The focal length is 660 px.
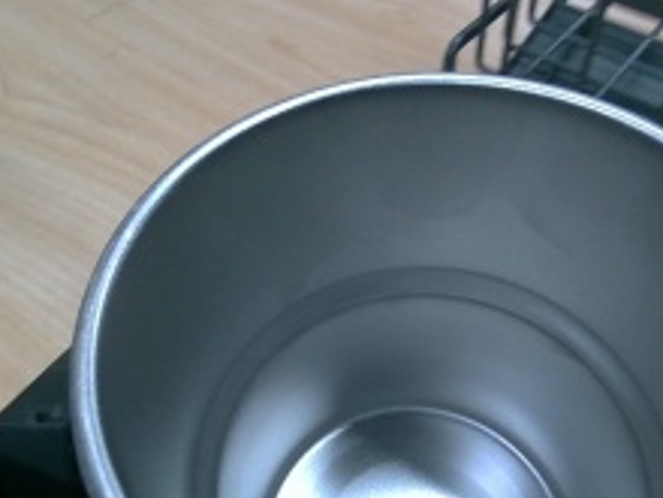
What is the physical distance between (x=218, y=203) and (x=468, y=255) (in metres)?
0.035

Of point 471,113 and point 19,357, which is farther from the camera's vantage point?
point 19,357

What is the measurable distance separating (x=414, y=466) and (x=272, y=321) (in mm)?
41

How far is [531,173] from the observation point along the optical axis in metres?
0.080

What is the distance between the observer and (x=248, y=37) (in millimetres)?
346

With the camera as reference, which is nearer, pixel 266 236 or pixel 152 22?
pixel 266 236

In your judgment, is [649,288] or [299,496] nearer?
[649,288]

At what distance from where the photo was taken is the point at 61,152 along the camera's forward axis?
0.968ft

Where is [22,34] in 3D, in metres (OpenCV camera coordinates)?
(-0.159, -0.110, 0.357)

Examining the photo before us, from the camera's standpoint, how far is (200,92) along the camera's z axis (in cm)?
31.8

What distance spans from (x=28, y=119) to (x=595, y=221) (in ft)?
0.963

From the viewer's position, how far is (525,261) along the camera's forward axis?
8.7 cm

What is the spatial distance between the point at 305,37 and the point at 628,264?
0.293 m

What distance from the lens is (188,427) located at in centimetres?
7.9

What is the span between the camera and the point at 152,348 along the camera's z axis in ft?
0.230

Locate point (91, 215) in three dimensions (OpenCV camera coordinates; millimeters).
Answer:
(-95, -13, 269)

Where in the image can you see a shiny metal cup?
[465,381]

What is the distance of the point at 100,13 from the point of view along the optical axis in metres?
0.367
